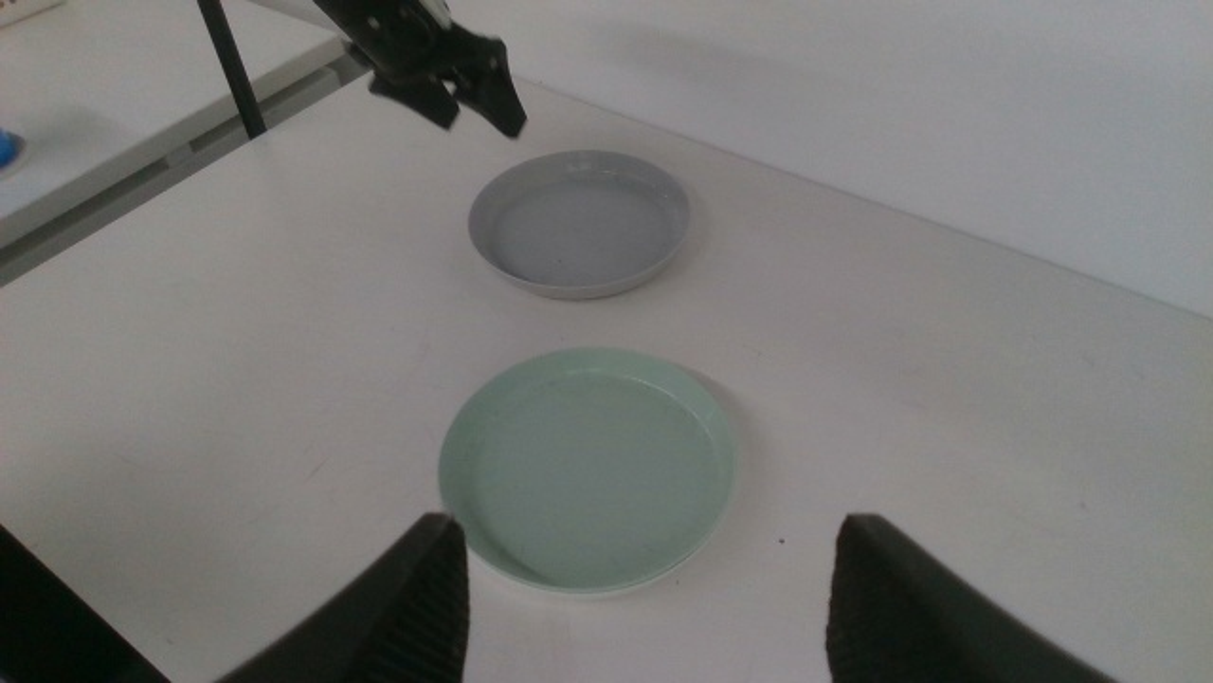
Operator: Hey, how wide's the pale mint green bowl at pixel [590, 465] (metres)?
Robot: roughly 0.183 metres
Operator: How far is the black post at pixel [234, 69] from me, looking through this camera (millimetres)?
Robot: roughly 840 millimetres
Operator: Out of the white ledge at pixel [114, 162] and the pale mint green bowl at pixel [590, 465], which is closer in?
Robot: the pale mint green bowl
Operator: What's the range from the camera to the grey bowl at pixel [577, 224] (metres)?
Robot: roughly 0.721 metres
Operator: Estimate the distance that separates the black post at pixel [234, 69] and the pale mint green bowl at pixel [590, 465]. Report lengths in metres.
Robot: roughly 0.574 metres
